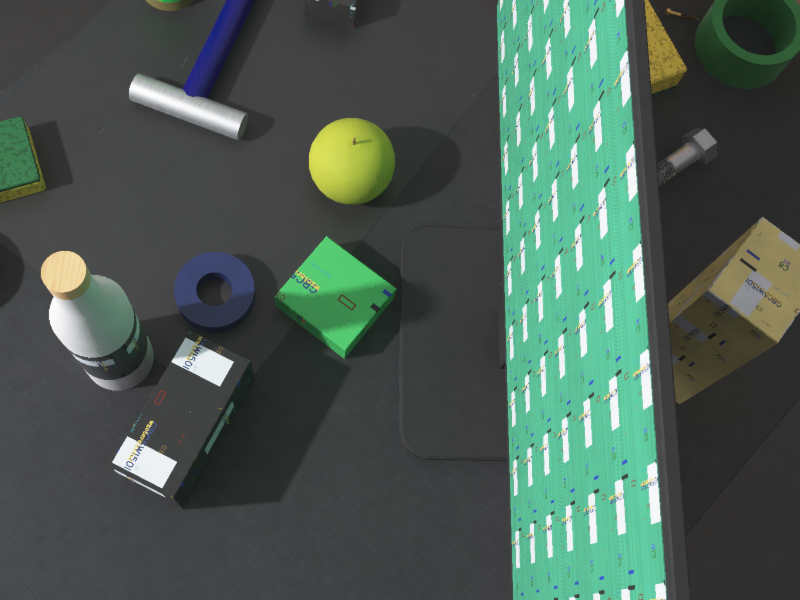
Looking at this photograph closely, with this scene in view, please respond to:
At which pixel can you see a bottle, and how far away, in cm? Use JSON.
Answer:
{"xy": [96, 323], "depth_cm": 77.5}

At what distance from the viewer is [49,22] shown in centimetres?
178.6

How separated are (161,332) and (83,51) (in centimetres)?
29.7

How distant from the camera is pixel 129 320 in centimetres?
81.0

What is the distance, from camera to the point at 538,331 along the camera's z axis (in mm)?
749

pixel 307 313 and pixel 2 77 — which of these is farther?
pixel 2 77

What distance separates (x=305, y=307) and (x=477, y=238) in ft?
0.59

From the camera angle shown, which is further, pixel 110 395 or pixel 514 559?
pixel 110 395

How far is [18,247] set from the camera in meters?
0.96

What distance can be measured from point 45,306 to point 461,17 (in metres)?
0.50

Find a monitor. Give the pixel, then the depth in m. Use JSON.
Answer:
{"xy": [559, 316], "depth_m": 0.687}

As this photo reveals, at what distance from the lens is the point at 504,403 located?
37.15 inches

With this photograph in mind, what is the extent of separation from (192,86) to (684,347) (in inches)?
20.06

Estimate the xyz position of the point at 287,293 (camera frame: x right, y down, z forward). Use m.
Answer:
(-0.100, -0.006, 0.936)

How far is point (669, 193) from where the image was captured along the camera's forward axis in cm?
103.4

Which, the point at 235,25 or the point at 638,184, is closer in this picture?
the point at 638,184

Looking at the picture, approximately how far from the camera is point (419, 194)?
39.74 inches

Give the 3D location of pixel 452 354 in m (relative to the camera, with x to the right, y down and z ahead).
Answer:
(0.048, 0.049, 0.953)

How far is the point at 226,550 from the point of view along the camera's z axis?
0.89 meters
